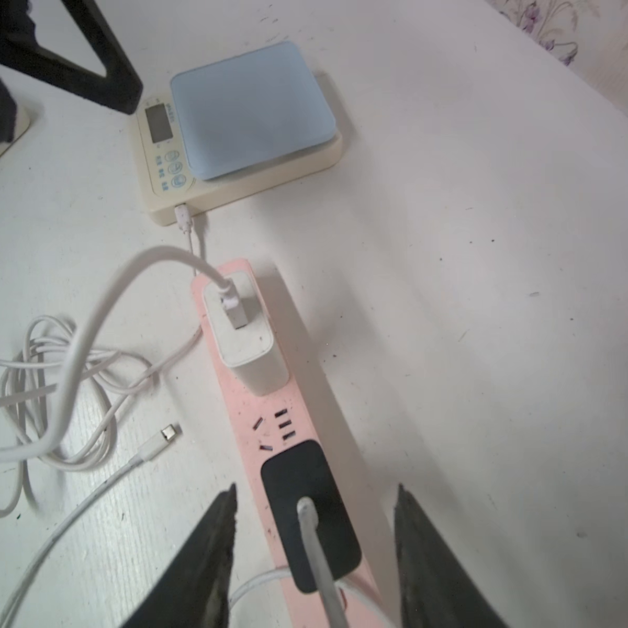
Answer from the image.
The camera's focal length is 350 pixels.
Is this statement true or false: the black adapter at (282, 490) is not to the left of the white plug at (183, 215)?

true

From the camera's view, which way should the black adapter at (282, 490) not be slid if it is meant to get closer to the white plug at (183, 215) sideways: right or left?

right

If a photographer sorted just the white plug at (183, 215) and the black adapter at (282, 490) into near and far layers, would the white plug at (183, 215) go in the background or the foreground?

the background

